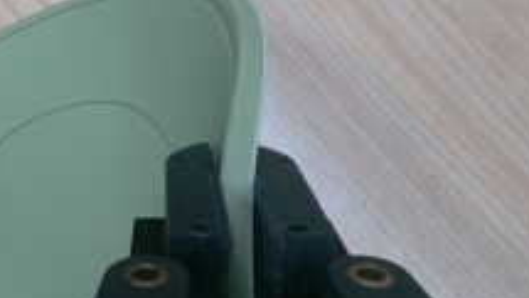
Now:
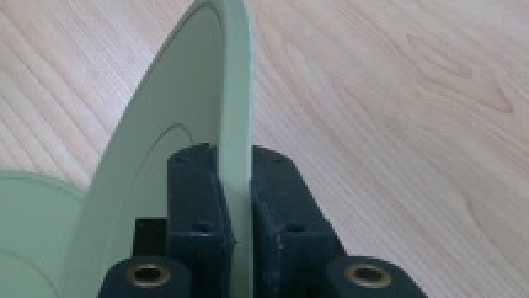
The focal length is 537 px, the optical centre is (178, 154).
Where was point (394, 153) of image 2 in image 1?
[501, 86]
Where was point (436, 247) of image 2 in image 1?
out of view
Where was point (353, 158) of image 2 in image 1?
[437, 93]
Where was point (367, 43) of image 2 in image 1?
out of view
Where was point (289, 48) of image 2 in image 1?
out of view
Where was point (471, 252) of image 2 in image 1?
out of view
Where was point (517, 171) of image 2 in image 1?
out of view
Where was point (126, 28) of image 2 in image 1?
out of view
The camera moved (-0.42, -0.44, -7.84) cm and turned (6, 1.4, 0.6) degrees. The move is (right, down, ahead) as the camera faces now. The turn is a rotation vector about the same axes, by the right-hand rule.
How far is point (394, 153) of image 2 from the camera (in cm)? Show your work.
Same point in image 1: (501, 86)
Lens distortion: small
With the camera's turn undone = (501, 86) rotated by (-6, -1.4, -0.6) degrees = (480, 140)
Parallax in x = 480 - 394 = 86 px
Pixels from centre = 480 - 178 = 302 px
Depth = (focal length * move right - pixels from centre * move ahead) / parallax = (537 * (-0.42) - 302 * (-7.84)) / 86 = (-225.54 - (-2367.68)) / 86 = 2142.14 / 86 = 24.9 cm
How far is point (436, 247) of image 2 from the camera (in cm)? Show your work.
Same point in image 1: out of view, so can't triangulate
Depth ~ 22.6 cm
